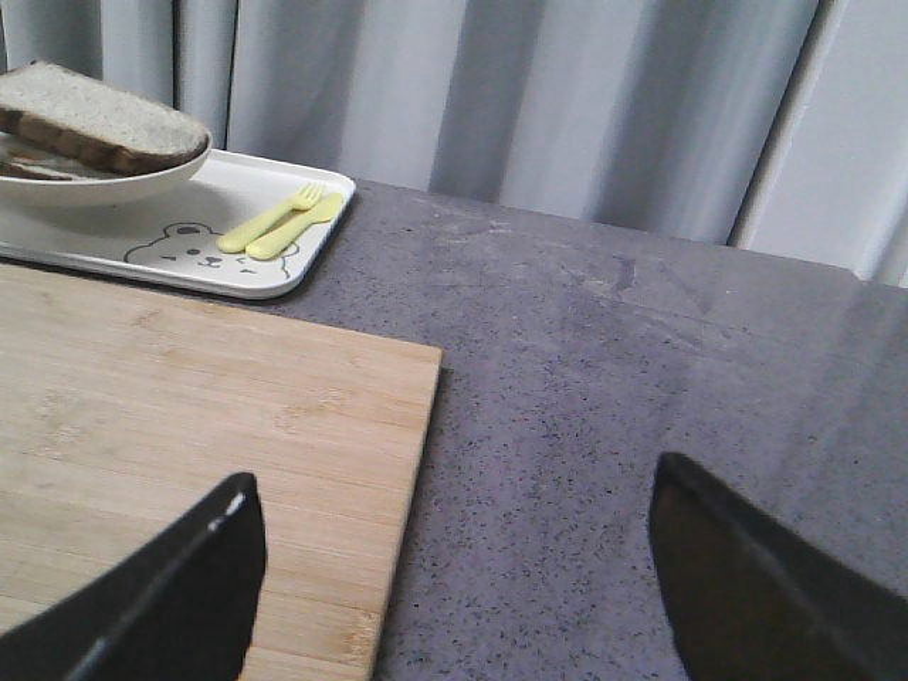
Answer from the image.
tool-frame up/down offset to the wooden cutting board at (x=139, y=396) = down by 0.088 meters
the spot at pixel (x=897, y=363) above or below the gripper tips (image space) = above
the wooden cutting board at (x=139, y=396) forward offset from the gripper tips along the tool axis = 0.220 meters
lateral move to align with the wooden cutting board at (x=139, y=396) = left by 0.161 meters
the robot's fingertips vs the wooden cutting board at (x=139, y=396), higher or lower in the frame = lower
